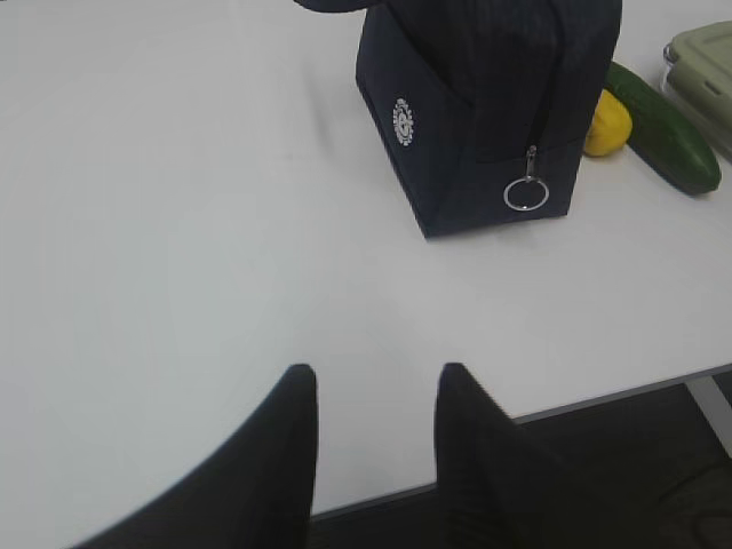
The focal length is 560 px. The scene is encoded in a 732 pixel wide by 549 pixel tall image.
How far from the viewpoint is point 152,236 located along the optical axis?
0.339m

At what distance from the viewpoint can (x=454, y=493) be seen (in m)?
0.099

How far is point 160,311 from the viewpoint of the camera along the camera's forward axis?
31.0cm

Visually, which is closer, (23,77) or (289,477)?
(289,477)

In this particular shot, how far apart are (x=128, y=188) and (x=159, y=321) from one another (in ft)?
0.337

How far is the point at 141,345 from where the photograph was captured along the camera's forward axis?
0.298 metres

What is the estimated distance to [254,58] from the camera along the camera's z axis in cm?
43.7

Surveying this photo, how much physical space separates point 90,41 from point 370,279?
304 mm

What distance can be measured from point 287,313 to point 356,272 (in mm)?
47

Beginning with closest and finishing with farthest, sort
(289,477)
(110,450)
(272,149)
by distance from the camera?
(289,477), (110,450), (272,149)

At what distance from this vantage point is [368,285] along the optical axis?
1.070 ft

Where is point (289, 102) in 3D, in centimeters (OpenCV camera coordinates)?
(-5.6, -11.2, 41.2)

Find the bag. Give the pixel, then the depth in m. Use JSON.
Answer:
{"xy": [480, 113], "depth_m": 0.267}

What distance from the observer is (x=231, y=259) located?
0.332 meters

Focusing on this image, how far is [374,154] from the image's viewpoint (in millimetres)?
386

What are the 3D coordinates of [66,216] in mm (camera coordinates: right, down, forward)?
(-182, -24, 345)

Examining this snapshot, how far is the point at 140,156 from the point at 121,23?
0.153 m

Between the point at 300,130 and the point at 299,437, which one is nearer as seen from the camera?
the point at 299,437
